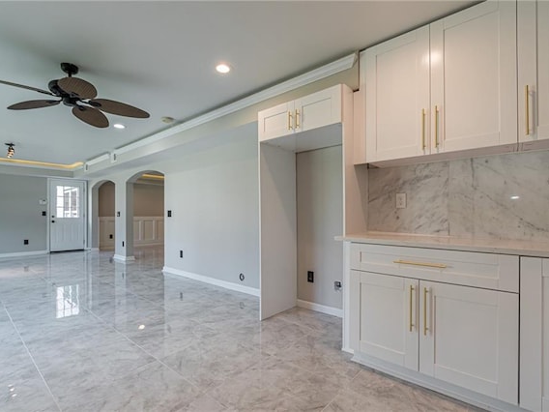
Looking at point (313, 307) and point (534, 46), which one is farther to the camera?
point (313, 307)

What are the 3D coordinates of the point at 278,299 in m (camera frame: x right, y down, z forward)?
(0.05, 1.05, 3.16)

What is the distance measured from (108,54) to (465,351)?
3.37m

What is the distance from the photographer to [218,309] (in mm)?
3362

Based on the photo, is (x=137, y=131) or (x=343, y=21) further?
(x=137, y=131)

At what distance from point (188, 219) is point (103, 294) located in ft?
5.58

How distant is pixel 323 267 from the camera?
3.19m

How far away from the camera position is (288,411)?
5.32 ft

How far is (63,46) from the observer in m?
2.27

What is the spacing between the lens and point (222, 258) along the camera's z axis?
14.4ft

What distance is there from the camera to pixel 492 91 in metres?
1.76

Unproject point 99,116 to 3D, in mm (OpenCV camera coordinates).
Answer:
(-1812, -925, 2927)

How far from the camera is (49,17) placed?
6.36 feet

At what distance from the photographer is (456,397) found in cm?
171

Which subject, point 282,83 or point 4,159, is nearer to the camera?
point 282,83

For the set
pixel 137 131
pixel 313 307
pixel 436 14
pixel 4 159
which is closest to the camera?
pixel 436 14

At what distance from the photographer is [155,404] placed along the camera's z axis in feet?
5.52

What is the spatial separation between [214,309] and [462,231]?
2686 mm

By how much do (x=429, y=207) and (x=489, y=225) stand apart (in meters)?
0.42

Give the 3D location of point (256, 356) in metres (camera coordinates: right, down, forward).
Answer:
(-0.14, 1.20, 2.25)

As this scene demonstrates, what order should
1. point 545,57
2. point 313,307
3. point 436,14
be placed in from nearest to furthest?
point 545,57 → point 436,14 → point 313,307

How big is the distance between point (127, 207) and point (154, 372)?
551 cm

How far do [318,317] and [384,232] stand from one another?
1.21 m
